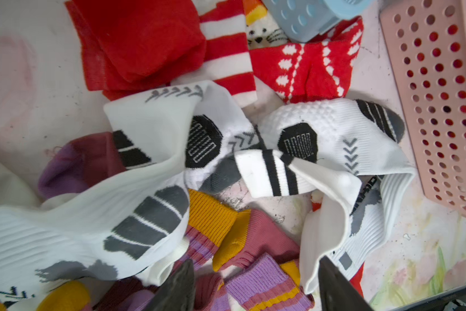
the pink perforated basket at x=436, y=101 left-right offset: 20.3 cm right.
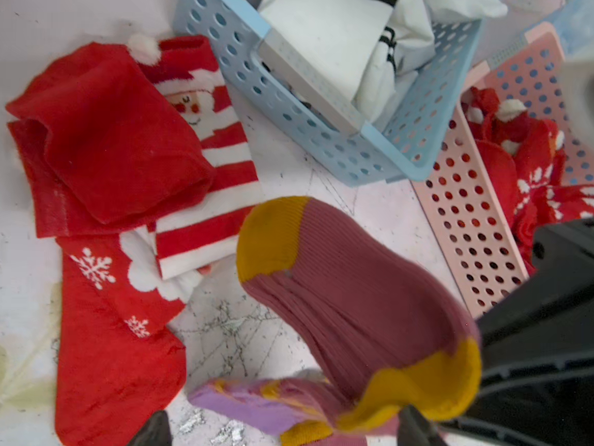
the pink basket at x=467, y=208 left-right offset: 17.1 cm right.
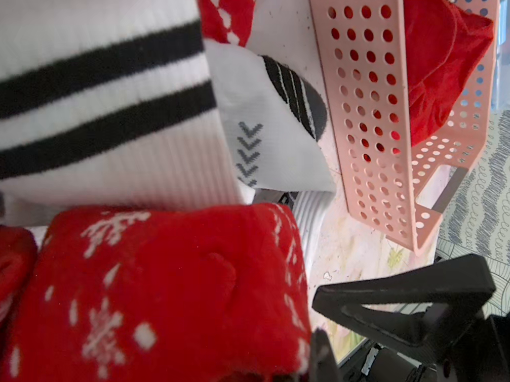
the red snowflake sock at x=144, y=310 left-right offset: 4.4 cm left.
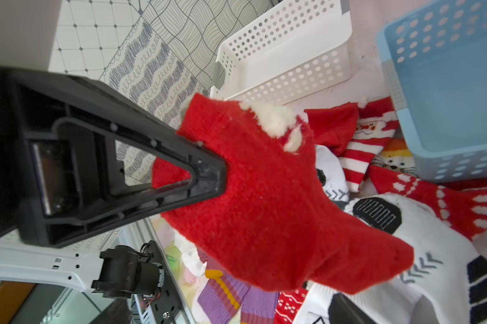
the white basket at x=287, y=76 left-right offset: 11.1 cm right.
